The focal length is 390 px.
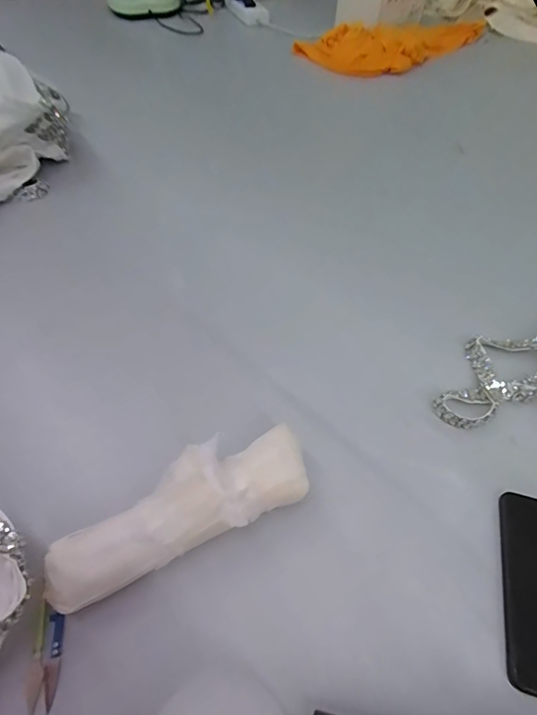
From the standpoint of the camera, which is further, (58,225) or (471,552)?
(58,225)

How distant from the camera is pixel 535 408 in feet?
1.523

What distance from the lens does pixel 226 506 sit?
1.138 ft

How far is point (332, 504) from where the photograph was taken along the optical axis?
40.6 centimetres

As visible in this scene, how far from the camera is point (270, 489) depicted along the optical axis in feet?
1.183

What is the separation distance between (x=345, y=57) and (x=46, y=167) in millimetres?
799

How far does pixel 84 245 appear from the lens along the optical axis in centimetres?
81.9

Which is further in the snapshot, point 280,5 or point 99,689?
point 280,5

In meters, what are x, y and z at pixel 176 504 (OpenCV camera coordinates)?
(-0.080, 0.130, 0.343)

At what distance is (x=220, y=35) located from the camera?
1.350 meters

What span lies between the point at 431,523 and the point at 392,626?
0.329ft

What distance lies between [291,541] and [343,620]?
0.078 metres

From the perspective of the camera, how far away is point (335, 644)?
1.077 feet

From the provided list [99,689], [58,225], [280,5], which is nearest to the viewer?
[99,689]

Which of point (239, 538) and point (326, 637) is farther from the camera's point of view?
point (239, 538)

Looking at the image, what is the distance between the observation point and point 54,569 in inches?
12.85

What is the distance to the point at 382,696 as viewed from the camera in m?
0.310

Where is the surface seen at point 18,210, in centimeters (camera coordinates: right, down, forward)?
(-44.0, -25.8, 69.6)

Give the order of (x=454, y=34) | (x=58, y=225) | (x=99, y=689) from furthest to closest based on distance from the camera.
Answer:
(x=454, y=34) > (x=58, y=225) > (x=99, y=689)

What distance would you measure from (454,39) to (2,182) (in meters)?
1.285

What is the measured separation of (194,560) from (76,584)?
101 millimetres

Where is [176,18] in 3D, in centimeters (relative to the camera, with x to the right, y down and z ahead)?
(-29.8, -110.1, 129.2)

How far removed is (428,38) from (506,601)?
55.14 inches
